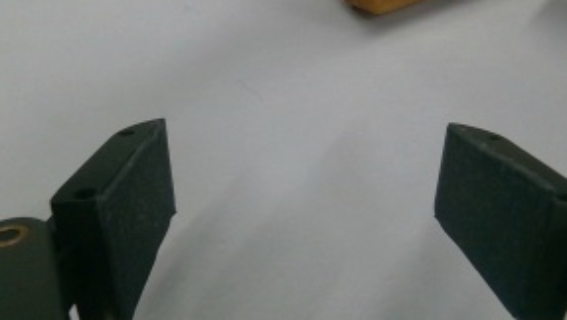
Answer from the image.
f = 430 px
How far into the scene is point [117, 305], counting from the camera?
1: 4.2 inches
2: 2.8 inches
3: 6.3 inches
2: 2.8 inches
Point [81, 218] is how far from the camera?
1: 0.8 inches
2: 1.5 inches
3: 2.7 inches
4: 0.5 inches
3: 2.7 inches
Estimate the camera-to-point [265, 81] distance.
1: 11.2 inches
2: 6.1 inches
2: 6.1 inches
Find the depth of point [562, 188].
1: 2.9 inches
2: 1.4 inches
1: 2.9 inches
